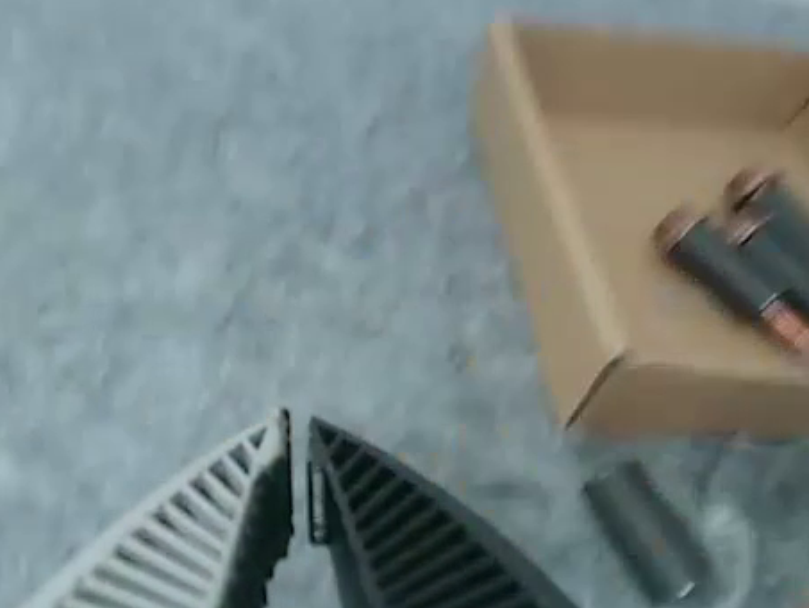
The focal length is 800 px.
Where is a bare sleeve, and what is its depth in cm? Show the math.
Position in the image: (647, 533)
Opposite edges: (619, 556), (681, 515)
Size in pixels = sqrt((681 - 619)**2 + (556 - 515)**2) = 74 px
True size ~ 1.9 cm
Depth = focal length * true size / size in pixels = 800 * 1.9 / 74 = 20.5 cm
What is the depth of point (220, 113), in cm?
26.2
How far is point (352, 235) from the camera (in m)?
0.24
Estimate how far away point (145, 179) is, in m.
0.24
